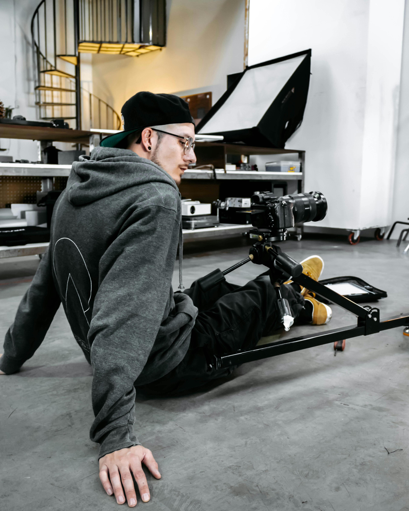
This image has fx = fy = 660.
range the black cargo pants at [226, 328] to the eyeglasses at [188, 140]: 2ft
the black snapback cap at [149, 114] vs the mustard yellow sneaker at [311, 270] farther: The mustard yellow sneaker
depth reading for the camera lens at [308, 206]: 7ft
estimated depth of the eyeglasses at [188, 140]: 6ft
